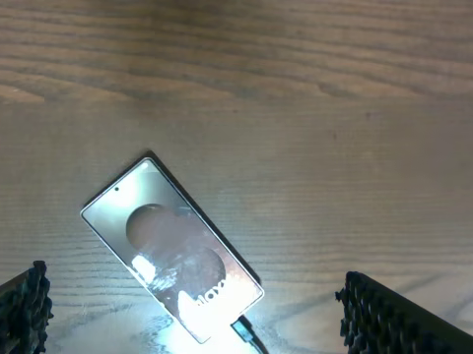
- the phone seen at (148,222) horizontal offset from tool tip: Left 48 mm
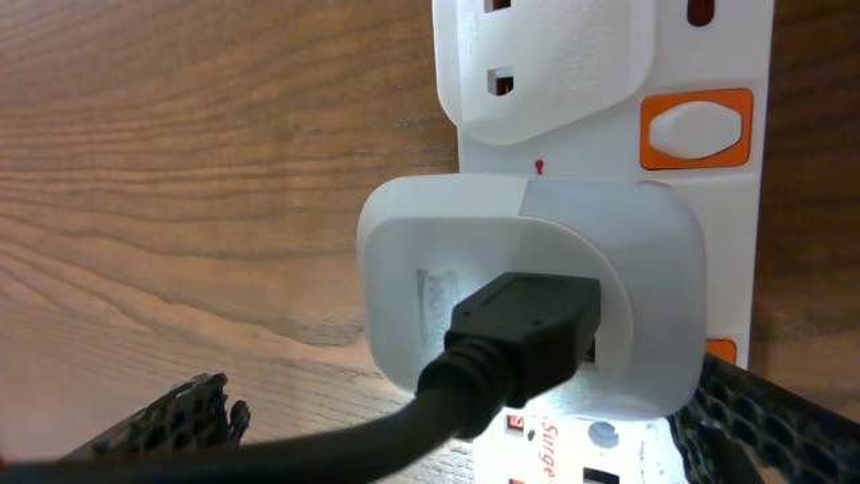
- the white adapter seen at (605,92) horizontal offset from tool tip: Right 38 mm
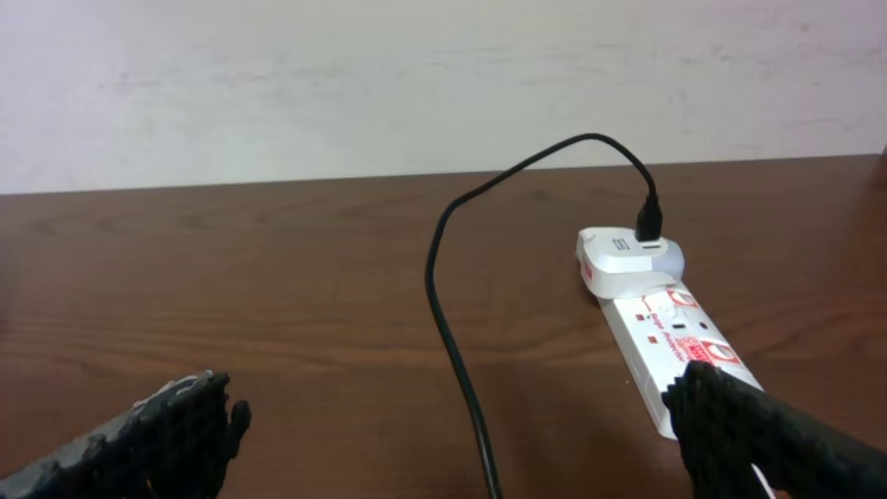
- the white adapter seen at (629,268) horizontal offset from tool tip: Right 136 mm
